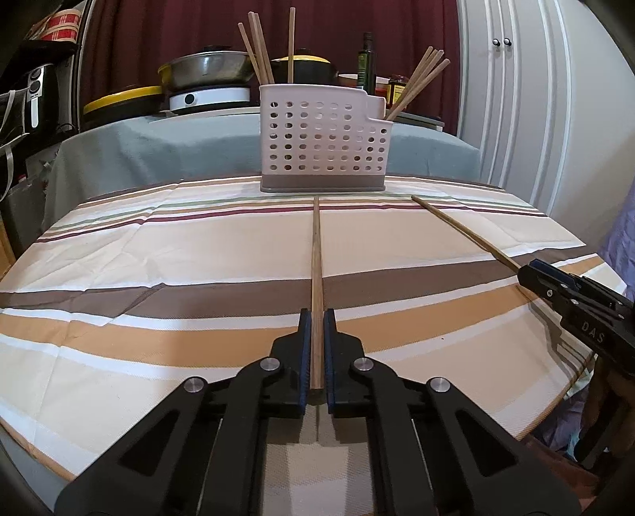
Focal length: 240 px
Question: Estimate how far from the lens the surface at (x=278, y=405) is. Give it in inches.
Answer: 2.5 in

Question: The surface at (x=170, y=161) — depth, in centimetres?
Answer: 45.9 cm

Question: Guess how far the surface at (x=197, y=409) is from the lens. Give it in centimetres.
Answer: 5.1 cm

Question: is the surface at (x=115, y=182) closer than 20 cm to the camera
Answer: No

